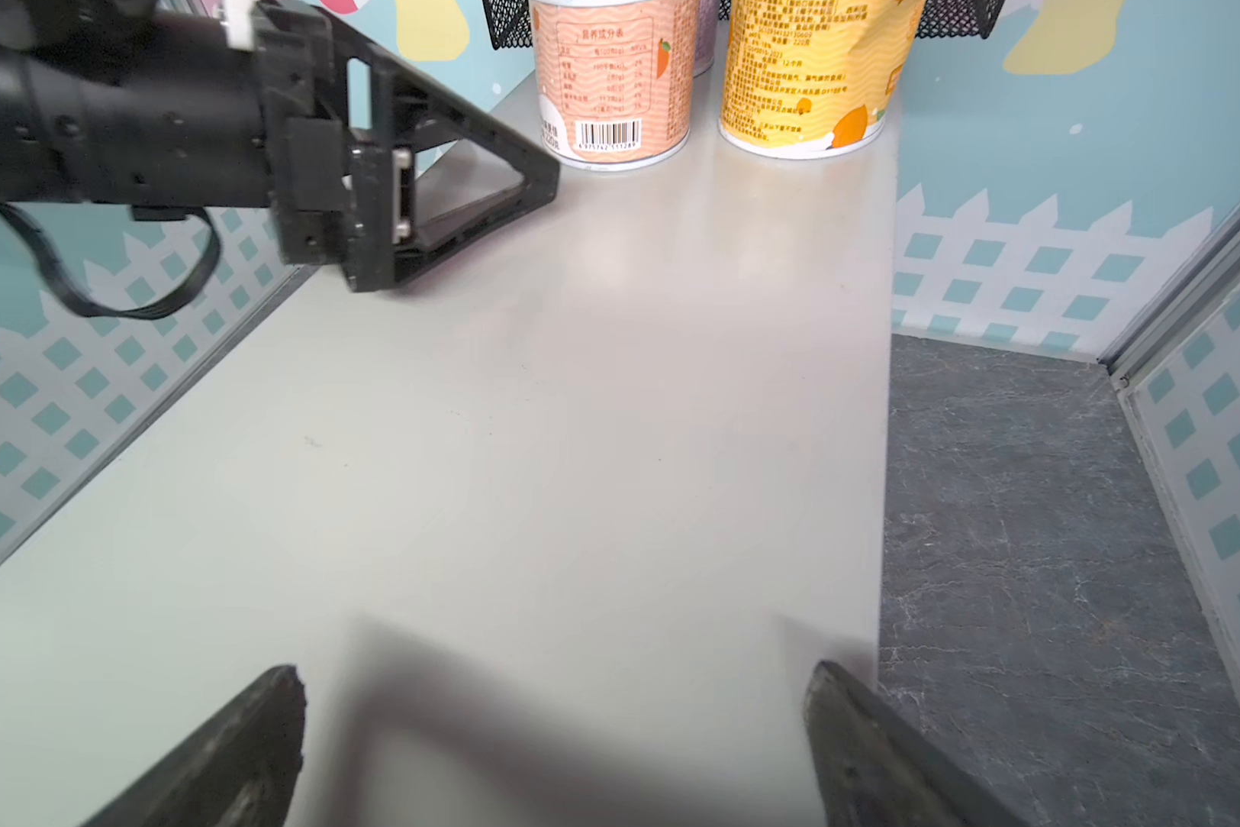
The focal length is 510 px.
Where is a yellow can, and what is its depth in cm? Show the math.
Position in the image: (823, 29)
Edge pixels: (728, 51), (902, 68)
Size in the image = sqrt((902 - 728)^2 + (68 - 51)^2) = 175 px
Actual size: about 7.0 cm
Distance = focal length * actual size / size in the image = 510 * 7.0 / 175 = 20.4 cm
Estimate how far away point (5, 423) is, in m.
0.606
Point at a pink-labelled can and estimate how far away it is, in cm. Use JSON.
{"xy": [615, 22], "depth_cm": 19.8}
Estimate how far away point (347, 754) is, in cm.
10.2
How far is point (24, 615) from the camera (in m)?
0.128
